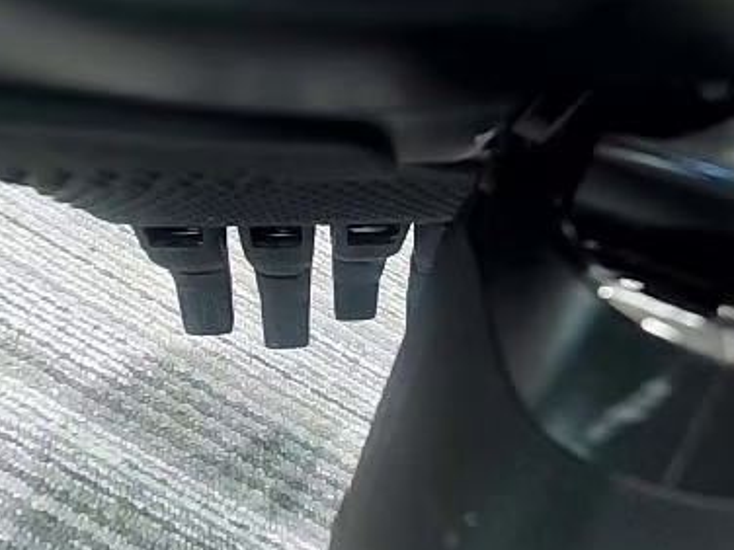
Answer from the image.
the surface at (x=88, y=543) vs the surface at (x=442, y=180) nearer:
The surface at (x=442, y=180).
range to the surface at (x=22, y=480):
18.0 cm.
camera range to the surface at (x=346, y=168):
7.1 cm.
